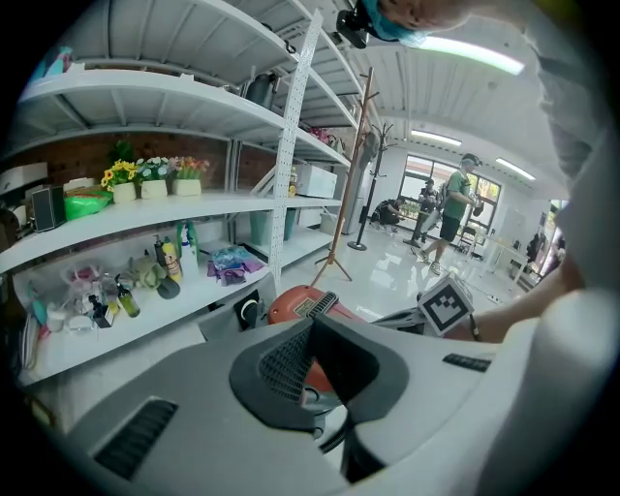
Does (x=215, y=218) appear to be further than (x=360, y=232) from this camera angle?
No

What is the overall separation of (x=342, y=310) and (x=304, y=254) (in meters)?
0.910

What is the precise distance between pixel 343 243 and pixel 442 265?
1.858m

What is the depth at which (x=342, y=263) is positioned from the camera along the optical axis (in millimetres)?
1548

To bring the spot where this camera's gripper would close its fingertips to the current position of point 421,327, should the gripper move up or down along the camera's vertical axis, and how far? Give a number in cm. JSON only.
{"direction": "down", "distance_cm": 8.3}

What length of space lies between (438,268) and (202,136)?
317.6cm

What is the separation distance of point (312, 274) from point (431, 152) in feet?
18.234

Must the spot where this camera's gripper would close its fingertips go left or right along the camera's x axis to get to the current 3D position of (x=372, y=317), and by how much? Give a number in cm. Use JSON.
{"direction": "right", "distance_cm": 39.6}

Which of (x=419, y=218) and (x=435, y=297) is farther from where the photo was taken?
(x=419, y=218)

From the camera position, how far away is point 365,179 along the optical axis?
224.0 centimetres

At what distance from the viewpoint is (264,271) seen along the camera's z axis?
90.1cm

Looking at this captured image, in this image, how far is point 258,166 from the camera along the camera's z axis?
1241mm

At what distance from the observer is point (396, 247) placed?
2496 mm

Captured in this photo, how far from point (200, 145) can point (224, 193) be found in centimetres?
48.6

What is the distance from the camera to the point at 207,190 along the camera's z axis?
815 millimetres

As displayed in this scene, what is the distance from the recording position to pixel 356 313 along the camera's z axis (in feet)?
3.021

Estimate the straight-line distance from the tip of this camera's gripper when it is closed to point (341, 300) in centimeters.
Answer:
98.3

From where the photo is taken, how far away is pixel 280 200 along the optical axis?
0.789m

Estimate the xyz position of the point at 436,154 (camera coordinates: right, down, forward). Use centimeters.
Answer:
(398.8, -306.8, 340.6)

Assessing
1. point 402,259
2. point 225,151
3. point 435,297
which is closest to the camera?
point 435,297

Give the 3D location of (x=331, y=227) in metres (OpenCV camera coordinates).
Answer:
(0.225, -0.265, 1.754)

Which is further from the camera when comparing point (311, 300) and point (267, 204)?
point (267, 204)

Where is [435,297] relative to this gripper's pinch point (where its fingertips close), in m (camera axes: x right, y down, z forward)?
(0.181, 0.023, 0.072)

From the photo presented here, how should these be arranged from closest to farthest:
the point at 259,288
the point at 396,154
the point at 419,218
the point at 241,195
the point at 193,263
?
1. the point at 259,288
2. the point at 193,263
3. the point at 241,195
4. the point at 419,218
5. the point at 396,154

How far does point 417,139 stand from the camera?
338.8cm

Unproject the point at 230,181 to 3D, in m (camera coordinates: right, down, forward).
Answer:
(-0.663, -0.537, 1.013)

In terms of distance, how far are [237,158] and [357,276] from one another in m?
1.475
